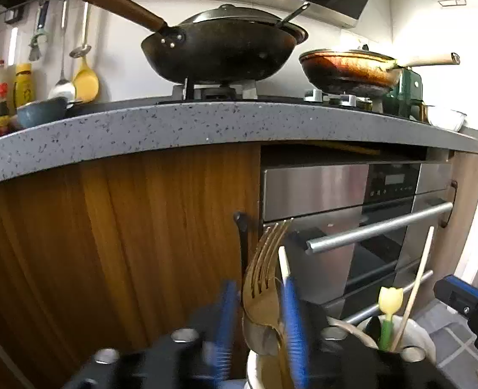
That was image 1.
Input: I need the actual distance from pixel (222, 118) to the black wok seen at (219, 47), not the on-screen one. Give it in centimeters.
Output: 25.1
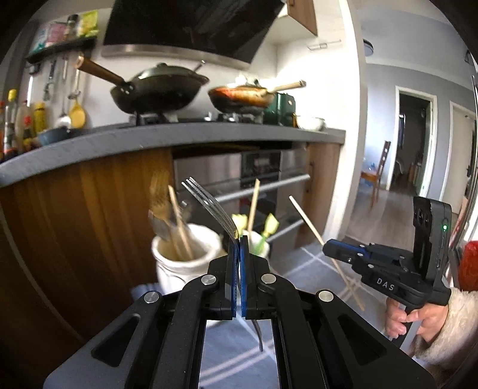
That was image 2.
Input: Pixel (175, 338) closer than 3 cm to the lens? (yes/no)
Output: no
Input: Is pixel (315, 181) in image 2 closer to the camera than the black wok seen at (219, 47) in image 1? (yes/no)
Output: no
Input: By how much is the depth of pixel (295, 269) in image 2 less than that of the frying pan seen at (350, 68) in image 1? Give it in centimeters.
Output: 20.1
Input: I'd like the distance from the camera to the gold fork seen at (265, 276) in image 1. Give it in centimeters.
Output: 13.8
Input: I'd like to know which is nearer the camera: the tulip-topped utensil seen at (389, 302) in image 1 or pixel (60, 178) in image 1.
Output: tulip-topped utensil seen at (389, 302) in image 1
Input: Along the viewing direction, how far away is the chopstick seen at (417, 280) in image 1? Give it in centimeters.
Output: 18.7
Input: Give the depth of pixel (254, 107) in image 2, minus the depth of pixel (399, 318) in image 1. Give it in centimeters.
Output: 56.2
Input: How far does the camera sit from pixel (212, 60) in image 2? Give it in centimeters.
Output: 85.5
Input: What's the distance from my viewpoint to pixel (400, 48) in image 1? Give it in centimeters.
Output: 100.0
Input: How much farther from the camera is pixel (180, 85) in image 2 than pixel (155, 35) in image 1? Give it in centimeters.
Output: 7.2
